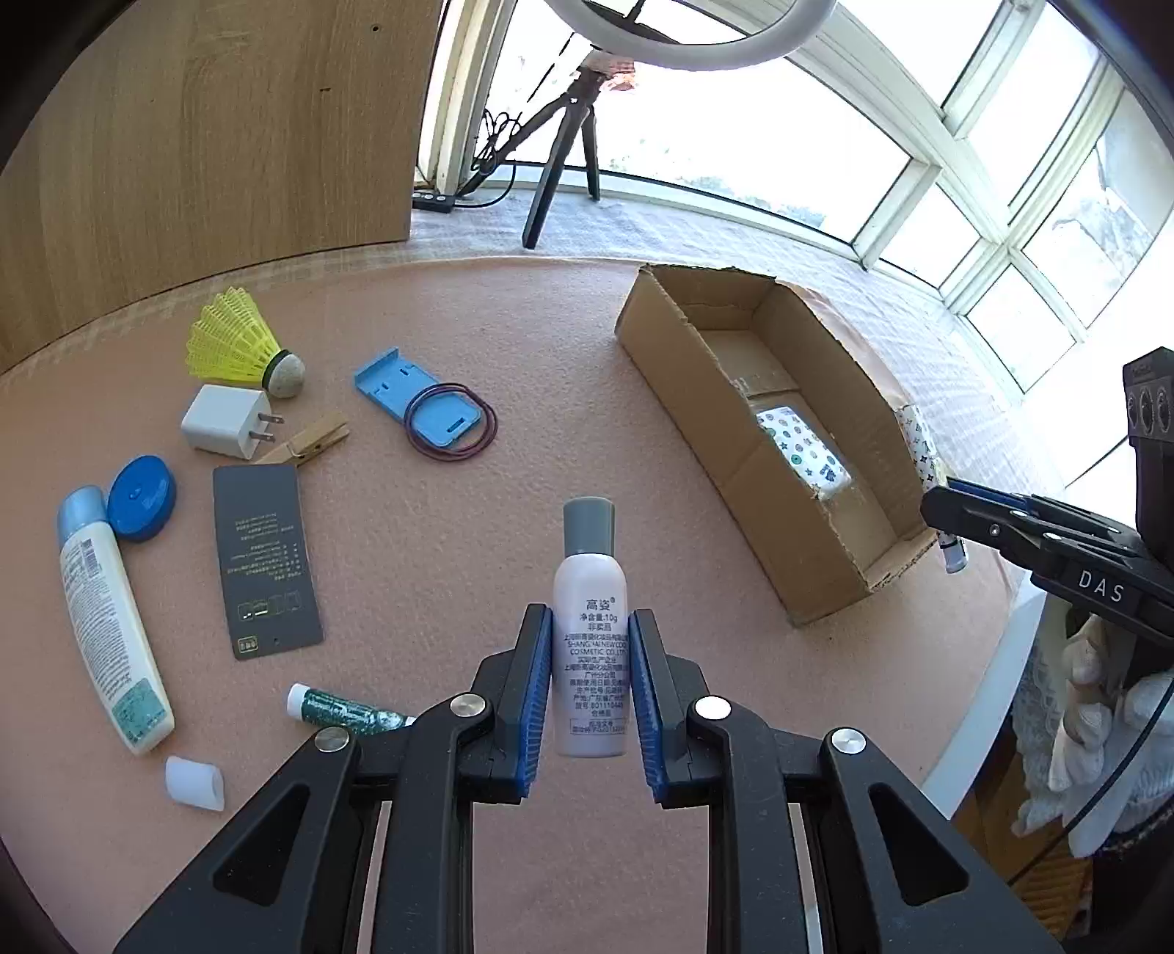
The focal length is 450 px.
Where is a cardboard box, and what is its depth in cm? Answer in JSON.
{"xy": [727, 346], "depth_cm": 36.5}
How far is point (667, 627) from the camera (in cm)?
22.3
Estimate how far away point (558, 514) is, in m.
0.239
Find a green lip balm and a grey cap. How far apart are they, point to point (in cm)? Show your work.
Green lip balm: pixel (315, 707), depth ≈ 14.2 cm
Grey cap: pixel (588, 518), depth ≈ 12.5 cm
Offset across the image ≈ 13.4 cm
Depth offset = 14.2 - 12.5 = 1.7 cm
Straight-line distance = sqrt(offset across the image^2 + depth offset^2) = sqrt(13.4^2 + 1.7^2) = 13.5 cm
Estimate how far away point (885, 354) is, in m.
0.533
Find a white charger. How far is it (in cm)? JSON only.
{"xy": [230, 422], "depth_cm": 17.9}
